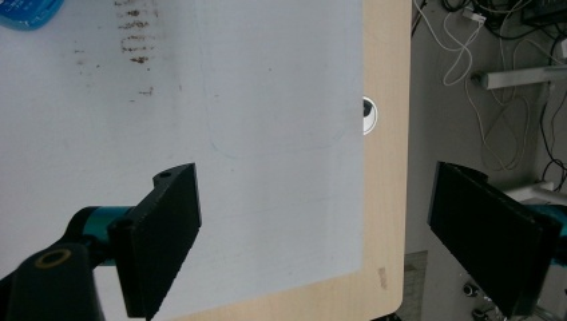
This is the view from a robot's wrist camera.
Pixel (391, 225) is less than 0.2 m from camera, true?
[A] No
[B] Yes
-> A
Estimate depth: pixel (306, 68).
[A] 0.358 m
[B] 0.170 m
-> A
What is the distance between the camera and pixel (336, 130)?
[A] 0.089 m
[B] 0.043 m
[C] 0.185 m
[D] 0.385 m
-> D
